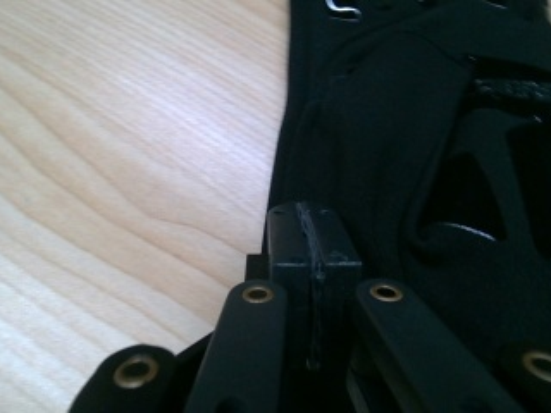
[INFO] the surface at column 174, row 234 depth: 4.7 in
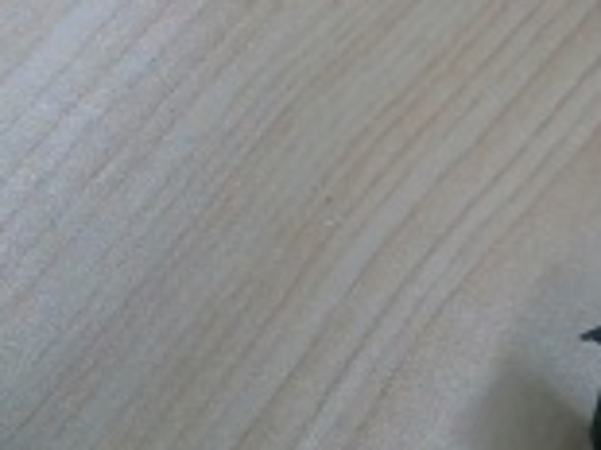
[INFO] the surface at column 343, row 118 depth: 4.6 in
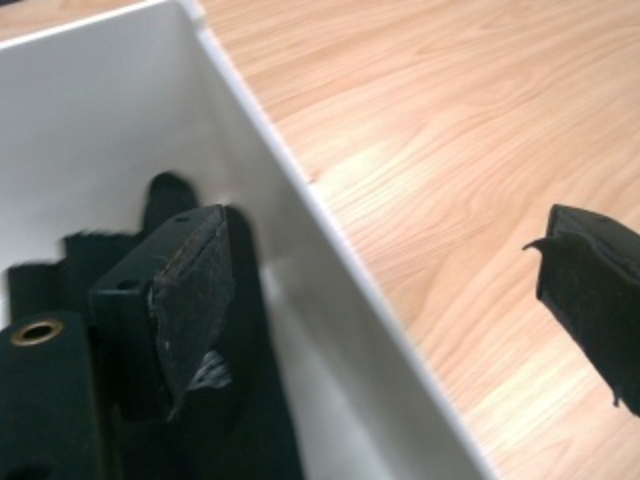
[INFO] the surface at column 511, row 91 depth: 14.0 in
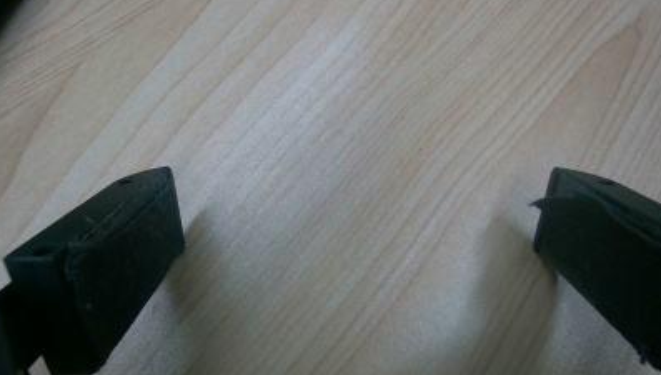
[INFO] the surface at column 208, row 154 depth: 4.2 in
